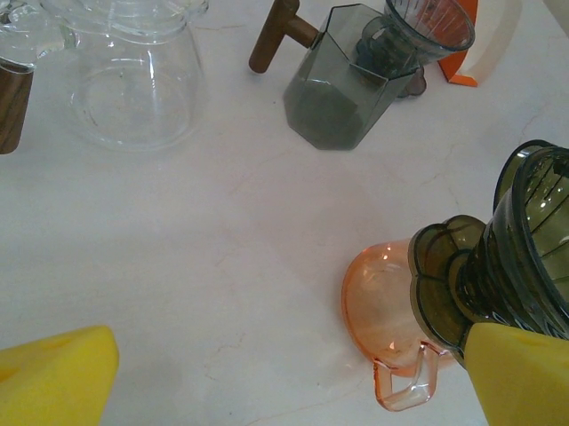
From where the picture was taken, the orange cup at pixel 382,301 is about 252 mm away.
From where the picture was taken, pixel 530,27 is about 605 mm away.
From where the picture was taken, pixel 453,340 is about 185 mm away.
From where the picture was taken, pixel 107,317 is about 222 mm away.
